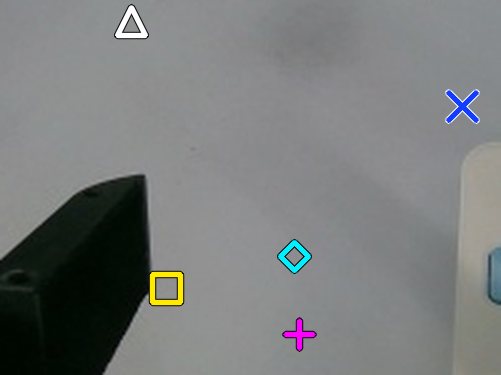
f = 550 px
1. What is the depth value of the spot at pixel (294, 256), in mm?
About 228 millimetres
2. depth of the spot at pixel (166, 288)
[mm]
About 244 millimetres
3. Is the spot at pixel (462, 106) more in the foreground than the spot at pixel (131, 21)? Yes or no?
Yes
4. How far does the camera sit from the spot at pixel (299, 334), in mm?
About 213 millimetres
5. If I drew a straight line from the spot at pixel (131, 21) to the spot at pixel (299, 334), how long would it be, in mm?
About 217 millimetres
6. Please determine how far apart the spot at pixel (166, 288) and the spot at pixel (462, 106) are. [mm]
About 152 millimetres
